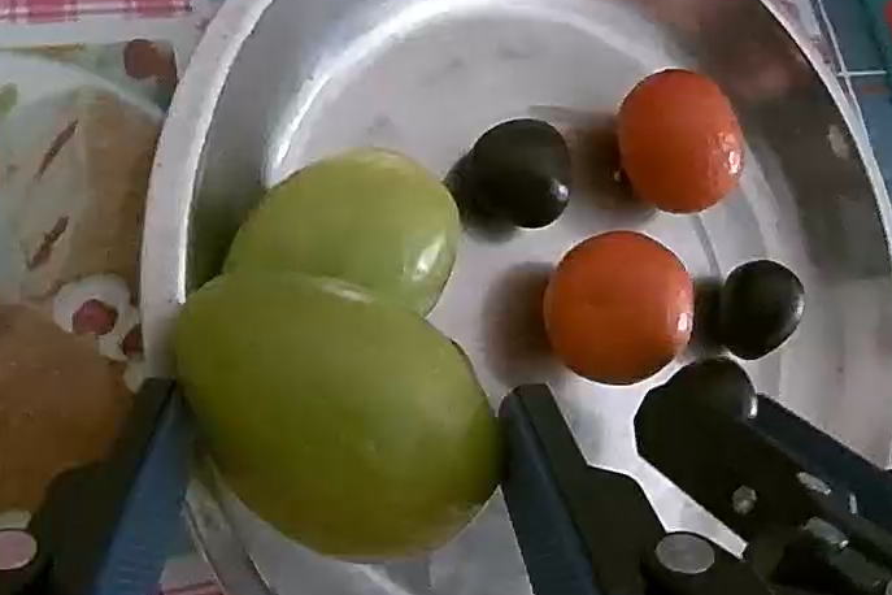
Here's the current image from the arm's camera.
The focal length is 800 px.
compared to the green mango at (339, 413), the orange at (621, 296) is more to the right in this shot.
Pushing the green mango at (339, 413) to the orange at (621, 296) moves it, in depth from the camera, farther
